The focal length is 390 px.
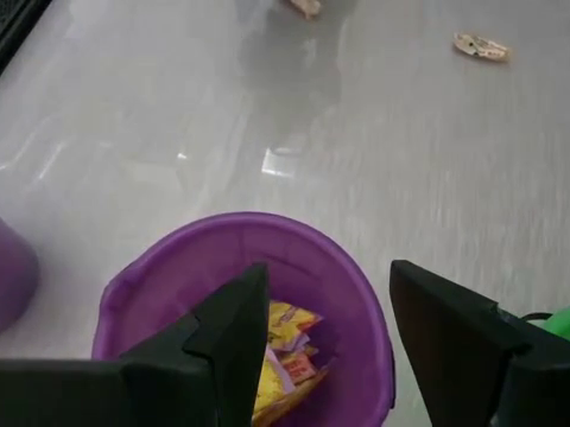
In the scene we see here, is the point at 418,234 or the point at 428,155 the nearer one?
the point at 418,234

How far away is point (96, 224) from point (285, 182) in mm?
195

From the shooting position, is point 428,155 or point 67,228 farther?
point 428,155

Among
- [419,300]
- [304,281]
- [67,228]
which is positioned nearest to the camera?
[419,300]

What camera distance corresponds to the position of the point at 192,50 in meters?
0.49

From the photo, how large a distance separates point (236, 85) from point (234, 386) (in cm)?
43.7

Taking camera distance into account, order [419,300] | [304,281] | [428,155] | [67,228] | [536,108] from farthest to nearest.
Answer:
[536,108], [428,155], [67,228], [304,281], [419,300]

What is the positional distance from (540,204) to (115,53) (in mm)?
527

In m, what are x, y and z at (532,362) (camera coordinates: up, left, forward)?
(-0.021, -0.036, 0.054)

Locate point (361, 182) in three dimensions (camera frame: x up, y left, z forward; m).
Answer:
(0.034, -0.082, 0.414)

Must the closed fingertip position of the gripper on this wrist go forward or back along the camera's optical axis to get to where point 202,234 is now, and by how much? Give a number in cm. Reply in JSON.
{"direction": "forward", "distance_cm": 13.7}

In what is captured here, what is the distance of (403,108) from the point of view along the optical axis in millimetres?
458

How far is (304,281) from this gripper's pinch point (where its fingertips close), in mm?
177

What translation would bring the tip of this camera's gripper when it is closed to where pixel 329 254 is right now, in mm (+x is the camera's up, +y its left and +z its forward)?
(-6, -16, 133)

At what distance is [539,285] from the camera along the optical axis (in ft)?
1.21

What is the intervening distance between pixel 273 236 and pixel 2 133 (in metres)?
0.36

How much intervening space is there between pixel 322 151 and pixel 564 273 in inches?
10.84

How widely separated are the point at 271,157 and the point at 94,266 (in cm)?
20.8

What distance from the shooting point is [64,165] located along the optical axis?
0.41 meters

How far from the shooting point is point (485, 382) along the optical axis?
61 millimetres

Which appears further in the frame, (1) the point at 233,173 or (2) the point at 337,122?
(2) the point at 337,122

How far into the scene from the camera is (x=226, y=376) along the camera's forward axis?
6.8 centimetres

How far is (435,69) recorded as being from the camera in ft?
1.59

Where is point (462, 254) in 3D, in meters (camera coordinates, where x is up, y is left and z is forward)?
(-0.041, -0.178, 0.381)

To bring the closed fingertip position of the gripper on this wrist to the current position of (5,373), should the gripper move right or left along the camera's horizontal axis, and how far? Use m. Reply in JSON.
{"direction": "left", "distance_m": 0.038}

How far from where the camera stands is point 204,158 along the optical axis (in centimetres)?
42.1

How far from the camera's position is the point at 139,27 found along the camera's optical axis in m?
0.50
